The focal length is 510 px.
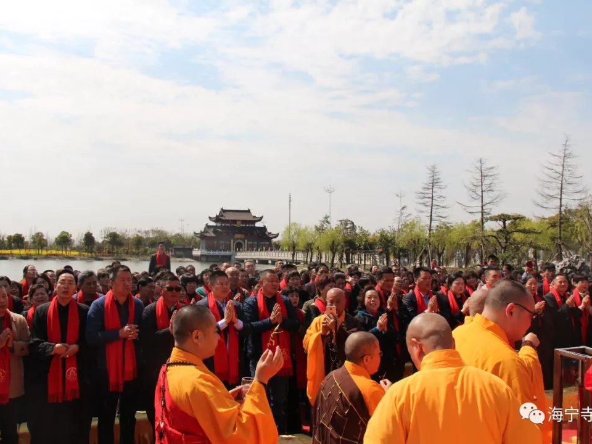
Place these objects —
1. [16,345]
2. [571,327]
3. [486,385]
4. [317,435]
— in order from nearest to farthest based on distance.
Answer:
[486,385]
[317,435]
[16,345]
[571,327]

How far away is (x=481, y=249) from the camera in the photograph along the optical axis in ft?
101

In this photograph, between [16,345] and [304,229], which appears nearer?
[16,345]

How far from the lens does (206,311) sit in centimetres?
295

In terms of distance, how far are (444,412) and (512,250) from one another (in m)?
31.0

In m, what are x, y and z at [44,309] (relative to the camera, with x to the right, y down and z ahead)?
(-2.55, 0.89, 5.16)

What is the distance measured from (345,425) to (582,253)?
33.8 meters

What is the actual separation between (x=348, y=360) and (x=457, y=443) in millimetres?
1496

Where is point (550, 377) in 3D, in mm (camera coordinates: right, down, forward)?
(4056, 2486, 8280)

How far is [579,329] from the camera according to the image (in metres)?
8.80

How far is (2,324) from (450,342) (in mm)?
4412

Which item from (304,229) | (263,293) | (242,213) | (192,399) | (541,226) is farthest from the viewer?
(242,213)

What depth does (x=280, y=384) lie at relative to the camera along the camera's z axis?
5.79 m

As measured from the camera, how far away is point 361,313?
21.1 ft

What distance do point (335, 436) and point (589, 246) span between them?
1101 inches

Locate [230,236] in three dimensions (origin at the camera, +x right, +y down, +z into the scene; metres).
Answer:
(-9.19, 2.04, 71.58)

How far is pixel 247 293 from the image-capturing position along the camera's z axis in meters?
9.02

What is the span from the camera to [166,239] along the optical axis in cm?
7786

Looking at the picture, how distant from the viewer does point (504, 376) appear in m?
2.75

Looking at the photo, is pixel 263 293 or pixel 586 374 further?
pixel 263 293

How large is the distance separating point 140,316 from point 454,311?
4.71 m

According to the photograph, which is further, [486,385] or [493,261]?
[493,261]

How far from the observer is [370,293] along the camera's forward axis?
6387 millimetres
